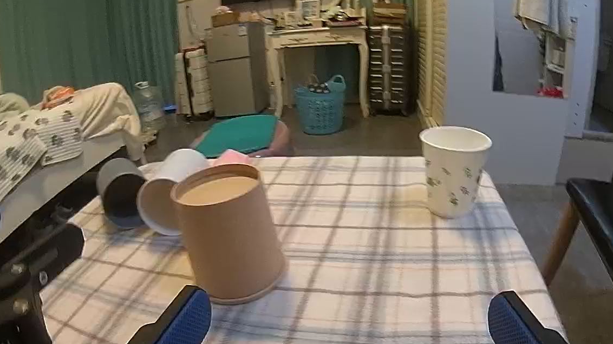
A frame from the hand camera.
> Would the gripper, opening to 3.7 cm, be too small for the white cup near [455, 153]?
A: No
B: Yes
B
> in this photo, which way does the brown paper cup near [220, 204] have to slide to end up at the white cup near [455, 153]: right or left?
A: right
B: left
A
